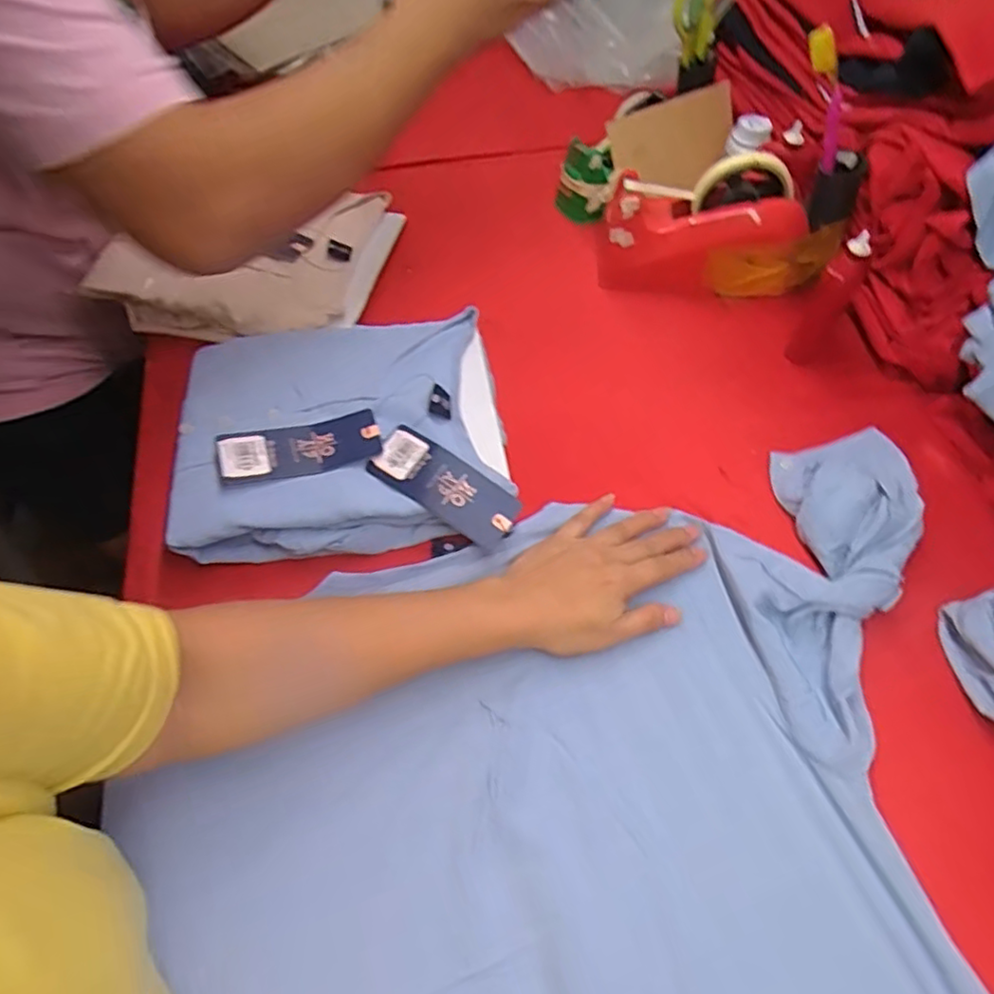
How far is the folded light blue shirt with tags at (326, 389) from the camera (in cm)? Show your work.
Endpoints: (170, 481), (505, 439)
Actual size ≈ 27.5 cm
Size in the image = √((505 - 170)² + (481 - 439)²) = 338 px
Focal length ≈ 650 px
Distance from the camera = focal length × actual size / size in the image = 650 × 27.5 / 338 = 52.9 cm
